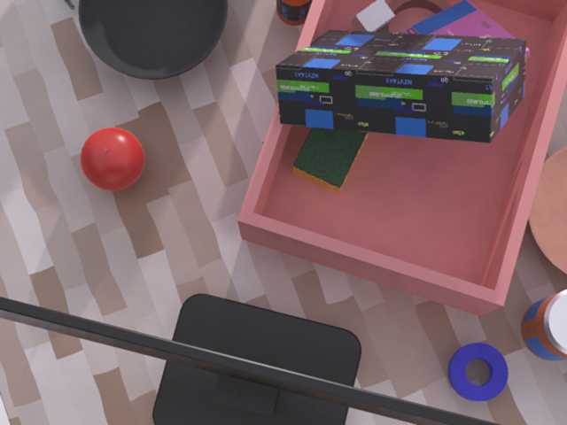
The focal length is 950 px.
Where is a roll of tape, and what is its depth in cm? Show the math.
Position in the image: (494, 369)
Endpoints: (447, 371), (508, 371)
Size in the image = 508 - 447 = 61 px
True size: about 7.0 cm
Distance from the camera = focal length * true size / size in the image = 950 * 7.0 / 61 = 109.0 cm
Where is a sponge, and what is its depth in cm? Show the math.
Position in the image: (329, 157)
Endpoints: (305, 139), (352, 163)
Size in the image = sqrt((352 - 305)^2 + (163 - 139)^2) = 53 px
True size: about 6.3 cm
Distance from the camera = focal length * true size / size in the image = 950 * 6.3 / 53 = 112.9 cm
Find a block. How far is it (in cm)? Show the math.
Position in the image: (373, 17)
Endpoints: (356, 30), (388, 7)
Size in the image = sqrt((388 - 356)^2 + (30 - 7)^2) = 39 px
True size: about 4.6 cm
Distance from the camera = focal length * true size / size in the image = 950 * 4.6 / 39 = 112.1 cm
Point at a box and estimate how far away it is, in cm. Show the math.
Position in the image: (404, 84)
Endpoints: (277, 80), (523, 91)
Size in the image = sqrt((523 - 277)^2 + (91 - 80)^2) = 246 px
True size: about 27.2 cm
Distance from the camera = focal length * true size / size in the image = 950 * 27.2 / 246 = 105.0 cm
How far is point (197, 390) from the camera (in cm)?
110.0
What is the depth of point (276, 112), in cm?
105.3
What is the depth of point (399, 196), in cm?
115.4
